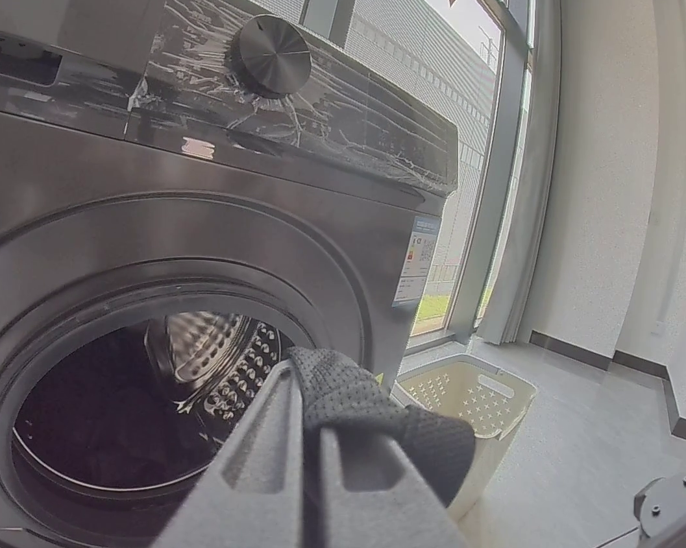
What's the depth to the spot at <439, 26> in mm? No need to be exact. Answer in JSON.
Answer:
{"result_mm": 1249}
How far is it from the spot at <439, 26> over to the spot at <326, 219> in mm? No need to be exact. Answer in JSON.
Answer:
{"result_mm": 1508}
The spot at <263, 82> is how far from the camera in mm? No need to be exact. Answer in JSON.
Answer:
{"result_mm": 188}
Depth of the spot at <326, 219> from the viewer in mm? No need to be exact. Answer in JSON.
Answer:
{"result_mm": 288}
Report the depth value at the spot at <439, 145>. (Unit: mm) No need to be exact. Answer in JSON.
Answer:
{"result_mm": 373}
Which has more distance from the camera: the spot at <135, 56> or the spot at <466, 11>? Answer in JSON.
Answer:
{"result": "spot at <466, 11>"}
